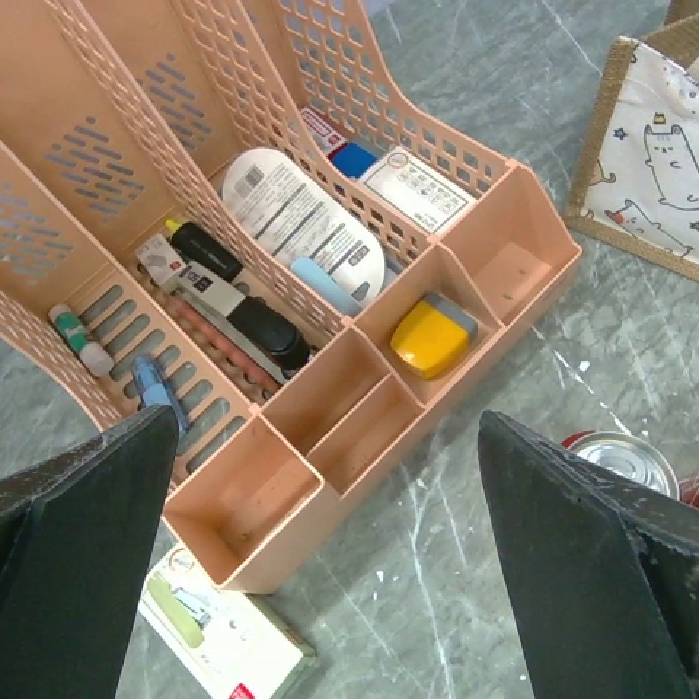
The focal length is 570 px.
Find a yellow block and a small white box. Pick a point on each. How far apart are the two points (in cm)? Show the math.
Yellow block: pixel (431, 335), depth ≈ 39.1 cm
Small white box: pixel (224, 641), depth ≈ 34.6 cm
Gap across the image ≈ 23.0 cm
Depth gap = 39.1 - 34.6 = 4.5 cm
Total distance = √(gap across the image² + depth gap²) = √(23.0² + 4.5²) = 23.4 cm
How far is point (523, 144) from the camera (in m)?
0.503
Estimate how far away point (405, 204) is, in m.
0.450
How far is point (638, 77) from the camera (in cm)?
33.1
